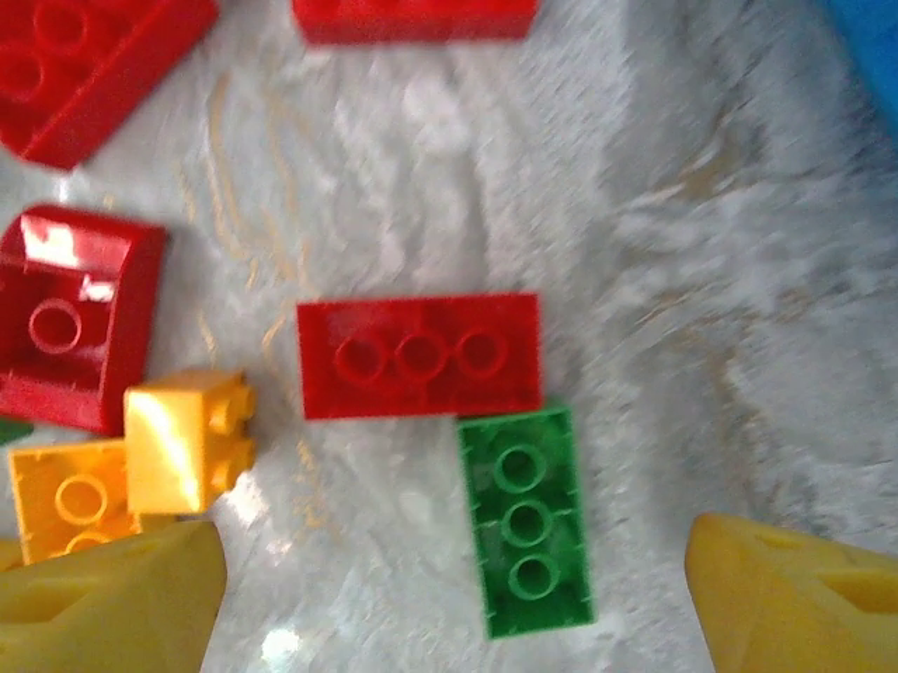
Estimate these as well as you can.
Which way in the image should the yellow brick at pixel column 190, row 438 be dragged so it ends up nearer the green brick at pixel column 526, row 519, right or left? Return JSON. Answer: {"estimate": "right"}
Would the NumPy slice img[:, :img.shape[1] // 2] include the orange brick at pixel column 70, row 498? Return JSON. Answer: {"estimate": "yes"}
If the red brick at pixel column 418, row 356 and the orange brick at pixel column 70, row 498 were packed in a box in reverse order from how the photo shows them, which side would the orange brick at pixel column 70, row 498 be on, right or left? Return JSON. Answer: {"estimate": "right"}
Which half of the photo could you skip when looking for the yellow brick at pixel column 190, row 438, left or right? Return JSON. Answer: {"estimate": "right"}
